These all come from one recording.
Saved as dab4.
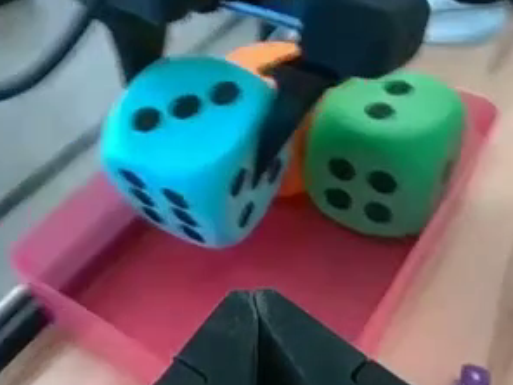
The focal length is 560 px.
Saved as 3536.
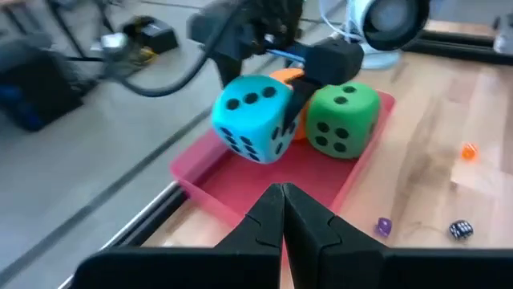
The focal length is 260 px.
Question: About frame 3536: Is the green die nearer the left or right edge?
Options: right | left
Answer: right

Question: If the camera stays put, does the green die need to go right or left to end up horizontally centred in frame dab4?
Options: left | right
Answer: left

